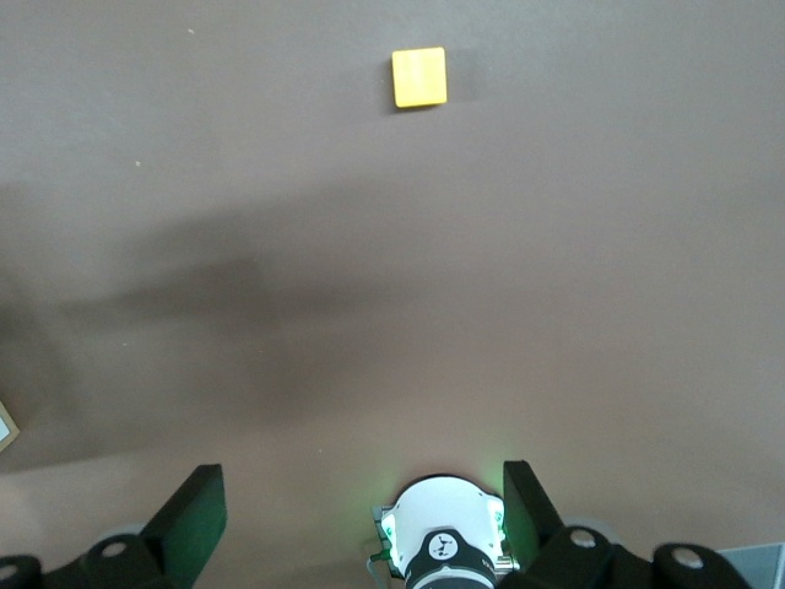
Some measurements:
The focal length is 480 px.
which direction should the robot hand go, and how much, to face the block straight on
right: 0.035 m, up: 0.238 m

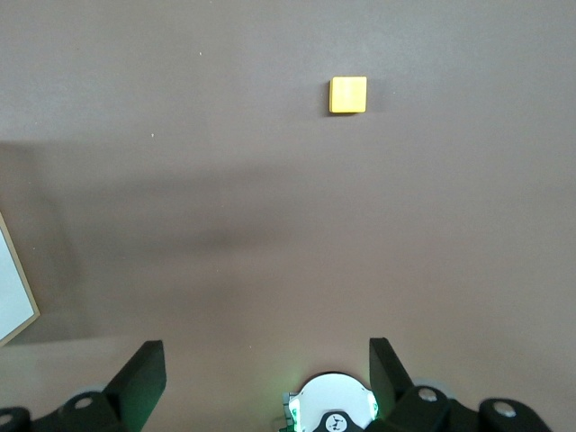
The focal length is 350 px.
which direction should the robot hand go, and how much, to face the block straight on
right: 0.101 m, up: 0.199 m

